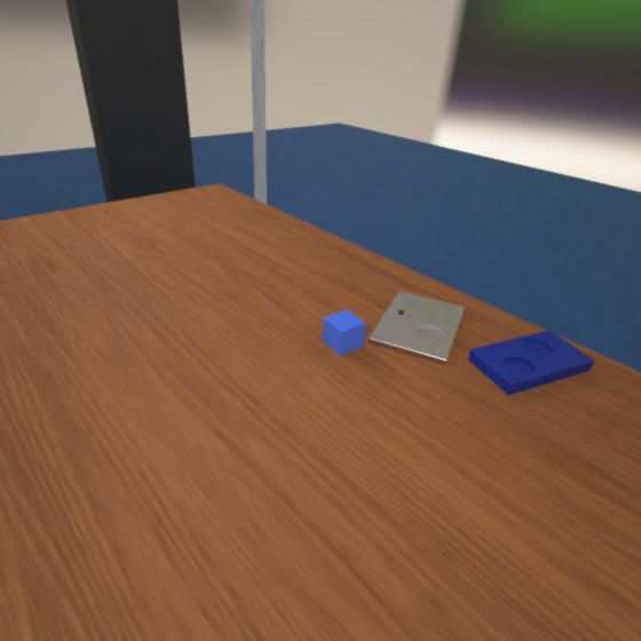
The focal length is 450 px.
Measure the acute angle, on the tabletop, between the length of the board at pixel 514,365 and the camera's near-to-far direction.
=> About 65°.
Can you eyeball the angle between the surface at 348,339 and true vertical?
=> About 0°.
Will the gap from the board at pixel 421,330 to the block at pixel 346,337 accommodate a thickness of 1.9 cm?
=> No.
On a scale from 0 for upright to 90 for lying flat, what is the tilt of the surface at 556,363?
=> About 90°.
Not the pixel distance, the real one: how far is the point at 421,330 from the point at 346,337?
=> About 12.3 cm.
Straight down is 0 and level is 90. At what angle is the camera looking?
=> About 58°.
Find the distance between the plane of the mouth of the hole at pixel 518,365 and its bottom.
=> About 0.4 cm.
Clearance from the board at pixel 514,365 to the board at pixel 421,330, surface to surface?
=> About 2.3 cm.
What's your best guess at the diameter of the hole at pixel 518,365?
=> About 3.6 cm.
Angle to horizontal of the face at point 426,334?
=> About 7°.
